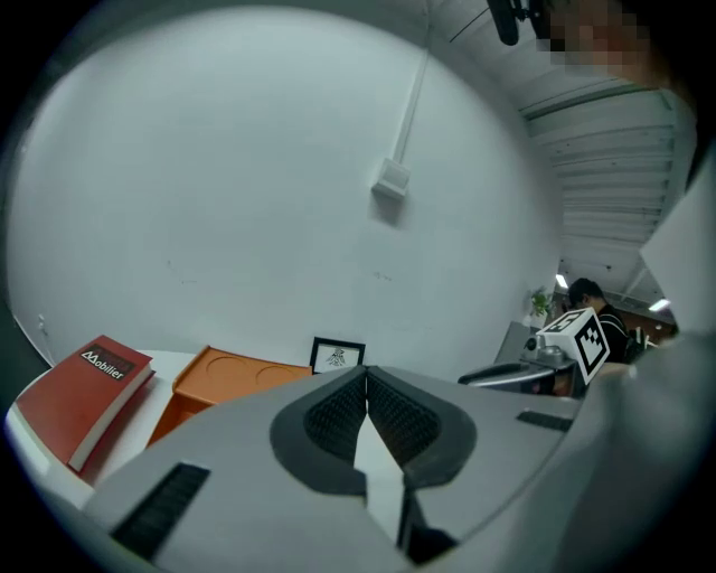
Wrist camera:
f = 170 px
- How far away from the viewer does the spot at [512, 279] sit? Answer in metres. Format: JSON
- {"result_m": 0.742}
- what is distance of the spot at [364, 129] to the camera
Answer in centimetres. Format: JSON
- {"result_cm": 38.3}
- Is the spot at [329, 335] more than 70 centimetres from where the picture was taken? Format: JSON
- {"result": false}
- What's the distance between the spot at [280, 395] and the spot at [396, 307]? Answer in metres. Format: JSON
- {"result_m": 0.480}
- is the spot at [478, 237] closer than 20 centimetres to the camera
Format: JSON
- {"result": false}
